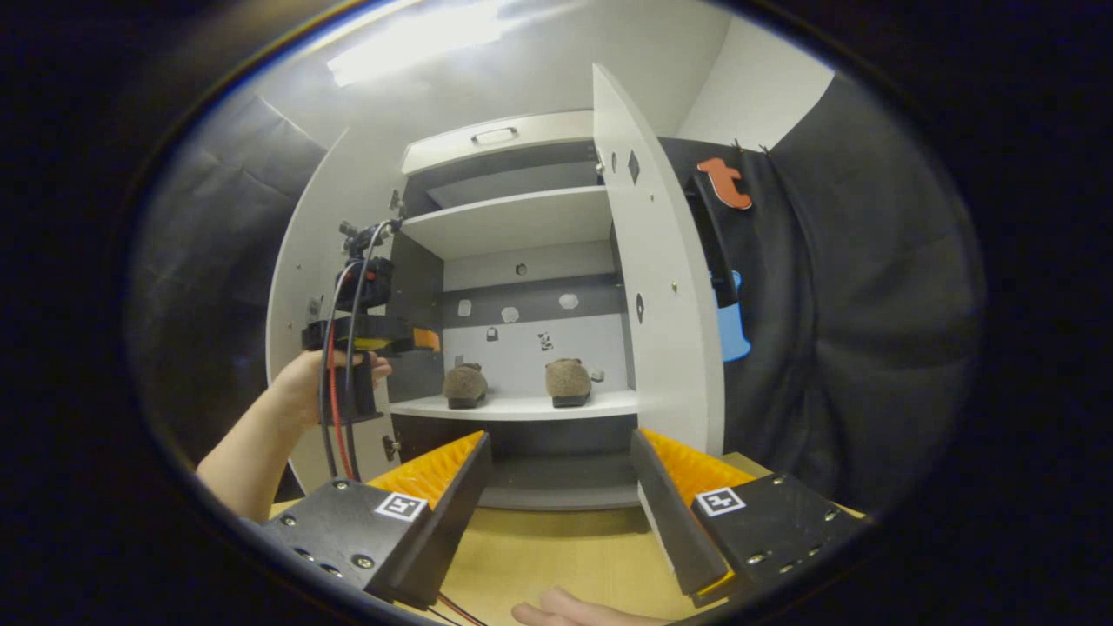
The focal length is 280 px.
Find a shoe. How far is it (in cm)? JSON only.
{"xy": [566, 372], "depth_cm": 45.9}
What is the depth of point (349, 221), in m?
0.370
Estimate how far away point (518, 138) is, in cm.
52.8
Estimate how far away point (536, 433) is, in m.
0.673
